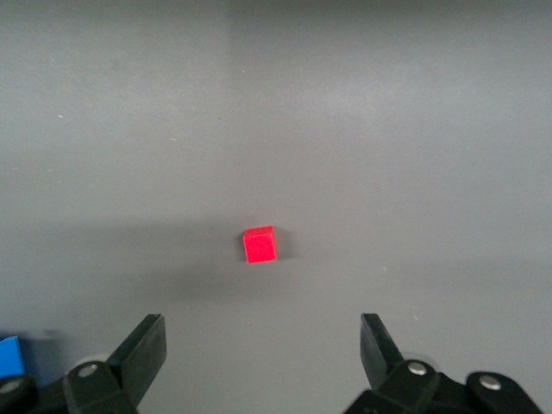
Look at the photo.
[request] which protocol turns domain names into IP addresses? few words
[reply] DNS
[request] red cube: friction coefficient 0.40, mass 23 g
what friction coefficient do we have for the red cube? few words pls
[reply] 0.40
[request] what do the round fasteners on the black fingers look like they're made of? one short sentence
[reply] They look like they're made of metal.
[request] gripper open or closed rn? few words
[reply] open, fingers apart
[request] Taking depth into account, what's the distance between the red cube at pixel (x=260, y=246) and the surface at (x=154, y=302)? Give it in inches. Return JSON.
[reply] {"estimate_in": 7.0}
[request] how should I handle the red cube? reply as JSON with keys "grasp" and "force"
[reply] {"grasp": "pinch two opposite side faces", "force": "gentle but firm"}
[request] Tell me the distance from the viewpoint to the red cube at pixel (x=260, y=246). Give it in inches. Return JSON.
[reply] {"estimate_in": 16.1}
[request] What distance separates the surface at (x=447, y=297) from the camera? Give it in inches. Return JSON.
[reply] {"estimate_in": 17.9}
